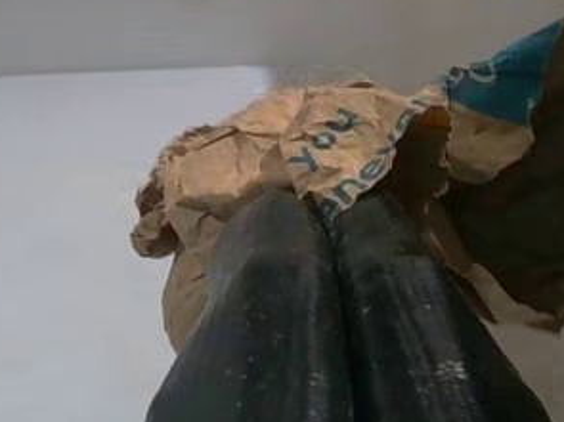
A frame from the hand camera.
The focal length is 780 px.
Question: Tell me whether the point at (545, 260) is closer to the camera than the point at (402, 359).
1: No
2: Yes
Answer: 1

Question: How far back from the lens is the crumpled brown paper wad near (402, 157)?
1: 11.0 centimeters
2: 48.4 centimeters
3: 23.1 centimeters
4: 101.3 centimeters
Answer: 1

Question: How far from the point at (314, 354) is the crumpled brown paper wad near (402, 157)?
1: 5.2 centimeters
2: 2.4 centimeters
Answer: 1

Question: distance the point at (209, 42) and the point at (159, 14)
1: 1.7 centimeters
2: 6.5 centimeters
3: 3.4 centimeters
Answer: 2

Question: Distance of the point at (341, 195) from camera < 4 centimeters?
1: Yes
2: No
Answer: 2

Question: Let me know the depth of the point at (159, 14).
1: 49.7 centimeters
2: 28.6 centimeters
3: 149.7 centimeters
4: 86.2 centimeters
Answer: 4

